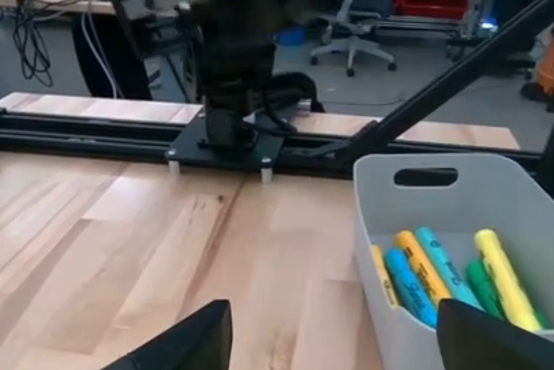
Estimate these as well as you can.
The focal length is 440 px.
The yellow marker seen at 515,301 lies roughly 24.5 centimeters from the fingertips.
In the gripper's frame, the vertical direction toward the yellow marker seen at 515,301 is down.
